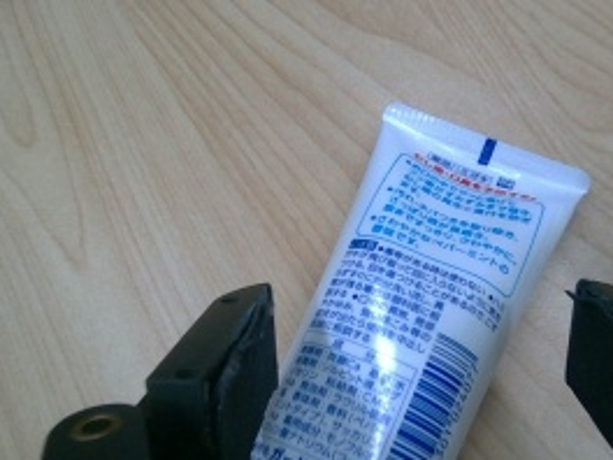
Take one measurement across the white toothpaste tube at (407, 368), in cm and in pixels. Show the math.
Physical span ≈ 4.2 cm
Endpoints: (303, 325), (479, 398)
Span in the image = √((479 - 303)² + (398 - 325)²) = 191 px
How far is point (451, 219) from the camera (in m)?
0.129
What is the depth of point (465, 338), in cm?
11.0
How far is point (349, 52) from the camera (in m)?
0.168
